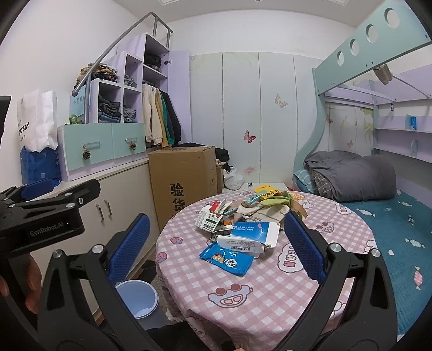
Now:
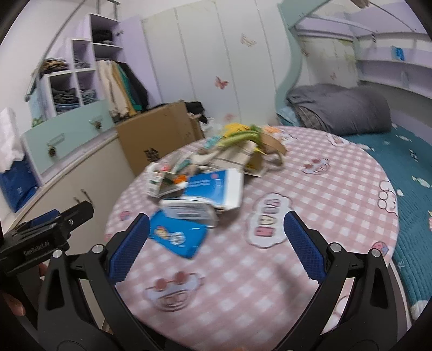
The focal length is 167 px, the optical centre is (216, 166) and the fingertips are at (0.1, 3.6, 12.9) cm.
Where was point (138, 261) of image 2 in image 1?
[198, 275]
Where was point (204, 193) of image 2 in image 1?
[248, 235]
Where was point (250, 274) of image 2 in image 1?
[281, 286]
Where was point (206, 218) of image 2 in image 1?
[254, 251]
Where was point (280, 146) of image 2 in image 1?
[303, 211]
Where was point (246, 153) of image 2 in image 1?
[282, 213]
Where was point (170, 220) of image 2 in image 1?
[224, 250]
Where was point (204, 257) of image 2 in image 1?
[251, 276]
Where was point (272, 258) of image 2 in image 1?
[294, 278]
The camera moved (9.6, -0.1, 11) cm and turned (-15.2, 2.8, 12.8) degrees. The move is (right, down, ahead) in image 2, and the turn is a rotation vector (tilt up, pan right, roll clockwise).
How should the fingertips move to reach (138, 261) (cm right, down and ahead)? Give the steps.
Match in image 1: (198, 275)
Lens distortion: too large to triangulate
Depth: about 17.8 cm
Right of the camera: about -10.5 cm
Down from the camera: about 12.8 cm
From the fingertips = (right, down, depth) - fingertips = (-10.5, 12.8, 17.8) - (0.1, 3.6, 12.9) = (-10.6, 9.2, 4.9) cm
Between the fingers? no
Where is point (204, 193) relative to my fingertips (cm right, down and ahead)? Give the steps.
Match in image 1: (248, 235)
Lens distortion: too large to triangulate
Depth: about 25.2 cm
Right of the camera: about -1.9 cm
Down from the camera: about 4.2 cm
From the fingertips = (right, down, depth) - fingertips = (-1.9, 4.2, 25.2) - (0.1, 3.6, 12.9) = (-2.0, 0.6, 12.3) cm
Between the fingers? no
